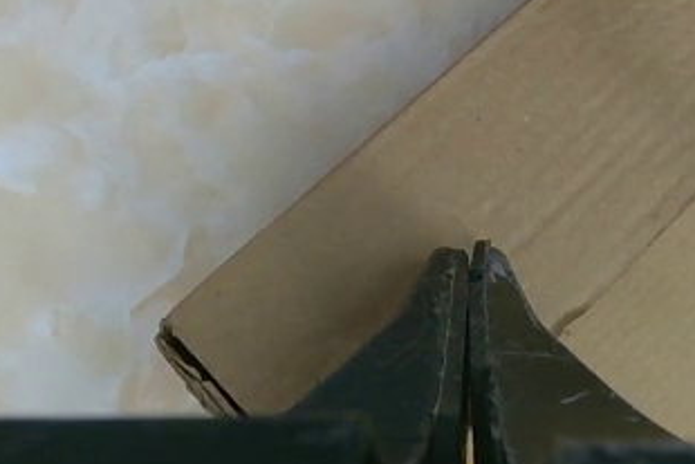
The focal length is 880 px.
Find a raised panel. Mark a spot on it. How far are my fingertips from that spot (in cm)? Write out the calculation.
Where the fingertips would meet: pixel (470, 271), depth: about 14.9 cm
Raised panel: pixel (633, 90), depth: about 16.3 cm
Ahead = object depth - fingertip depth = 16.3 - 14.9 = 1.4 cm
Right of the fingertips: about 3.1 cm
Down from the fingertips: about -3.2 cm
Distance = sqrt(ahead^2 + right^2 + down^2) = sqrt(1.4^2 + 3.1^2 + (-3.2)^2) = 4.7 cm
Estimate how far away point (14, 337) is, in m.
0.219
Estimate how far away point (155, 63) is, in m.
0.239
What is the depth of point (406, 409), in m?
0.081
